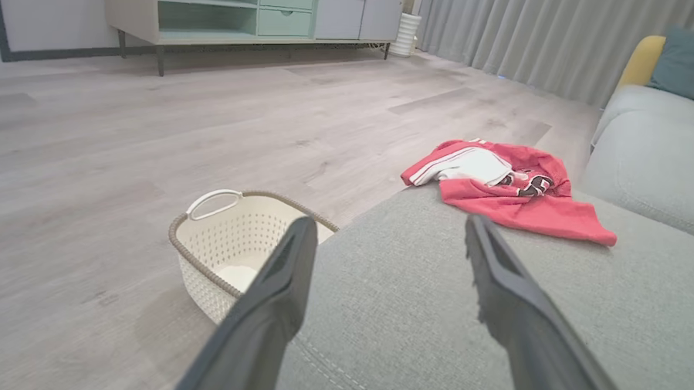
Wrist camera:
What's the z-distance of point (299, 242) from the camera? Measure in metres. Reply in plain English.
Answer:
It's 0.096m away.
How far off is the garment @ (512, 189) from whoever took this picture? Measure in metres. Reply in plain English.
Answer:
The camera is 0.431m from the garment @ (512, 189).
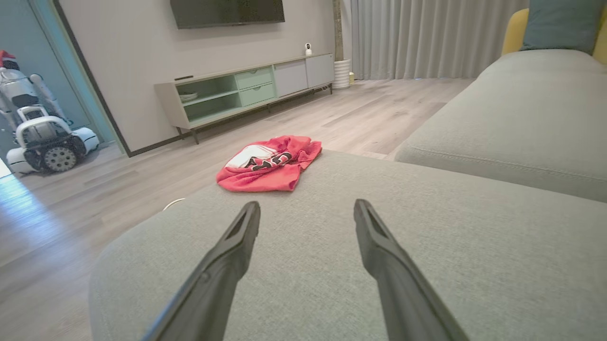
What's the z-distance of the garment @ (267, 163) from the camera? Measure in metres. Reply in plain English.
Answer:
It's 0.444m away.
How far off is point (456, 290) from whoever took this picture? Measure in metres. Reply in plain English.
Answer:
The camera is 0.190m from point (456, 290).
